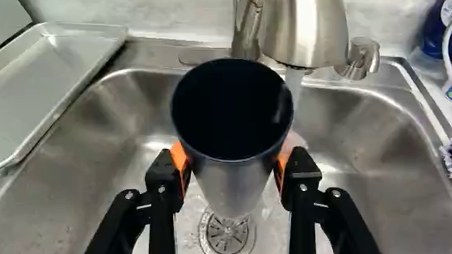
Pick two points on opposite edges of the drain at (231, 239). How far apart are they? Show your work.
Physical size ≈ 10.8 cm
Edges: (197, 232), (253, 244)
Apparent size = √((253 − 197)² + (244 − 232)²) = 57 px
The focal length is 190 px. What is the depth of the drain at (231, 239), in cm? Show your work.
Depth = focal length × physical size / apparent size = 190 × 10.8 / 57 = 36.0 cm
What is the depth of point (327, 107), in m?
0.336
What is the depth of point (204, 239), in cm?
36.1
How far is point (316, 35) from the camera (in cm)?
10.0
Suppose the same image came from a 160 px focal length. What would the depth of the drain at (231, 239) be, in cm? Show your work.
Depth = focal length × physical size / apparent size = 160 × 10.8 / 57 = 30.3 cm
